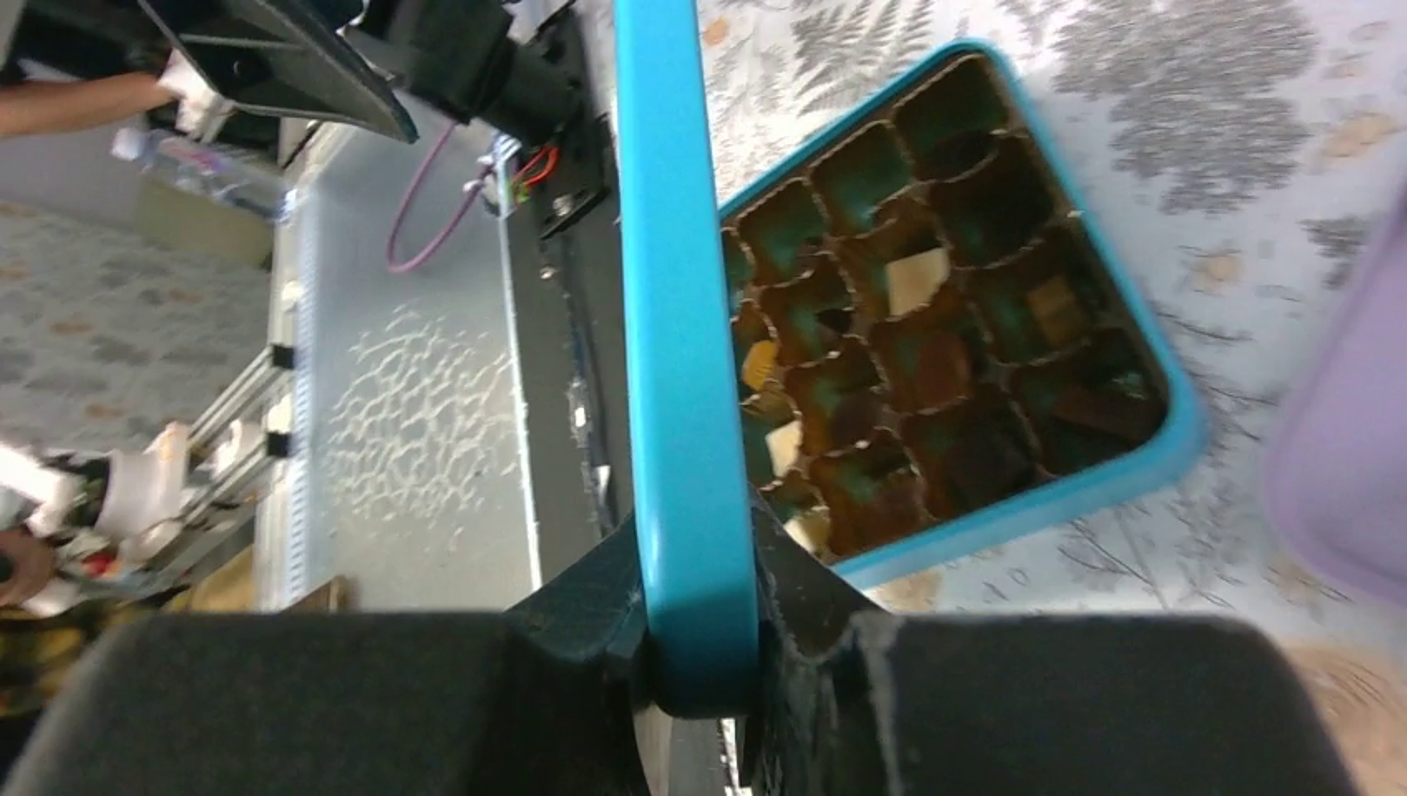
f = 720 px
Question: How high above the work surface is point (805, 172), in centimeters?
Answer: 4.9

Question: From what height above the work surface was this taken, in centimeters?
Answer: 30.3

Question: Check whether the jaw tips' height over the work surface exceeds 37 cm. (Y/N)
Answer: N

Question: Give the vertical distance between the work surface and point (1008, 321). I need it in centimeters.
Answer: 2.6

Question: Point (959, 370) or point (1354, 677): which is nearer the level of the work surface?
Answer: point (1354, 677)

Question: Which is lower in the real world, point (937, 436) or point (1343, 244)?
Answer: point (1343, 244)

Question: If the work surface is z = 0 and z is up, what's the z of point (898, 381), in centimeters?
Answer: 3.5

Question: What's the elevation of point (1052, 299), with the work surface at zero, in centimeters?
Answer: 2.4

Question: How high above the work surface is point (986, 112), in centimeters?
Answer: 3.6

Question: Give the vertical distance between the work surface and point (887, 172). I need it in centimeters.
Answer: 3.0

